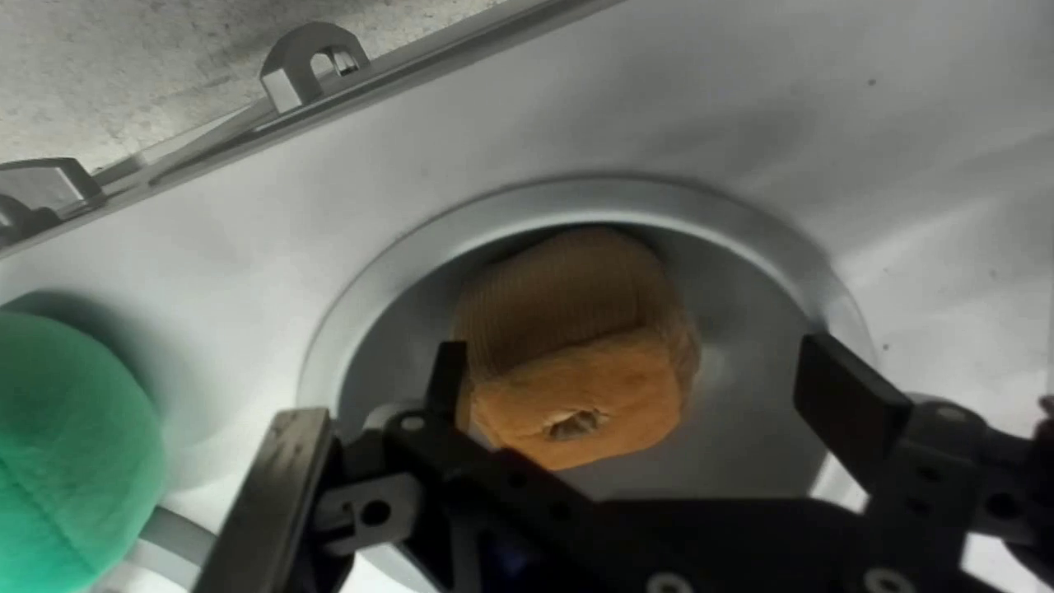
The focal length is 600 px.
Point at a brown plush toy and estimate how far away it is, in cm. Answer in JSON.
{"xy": [572, 324], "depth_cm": 14.1}
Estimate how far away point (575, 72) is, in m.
0.126
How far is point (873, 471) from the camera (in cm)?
13.1
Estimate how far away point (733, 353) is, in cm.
16.4
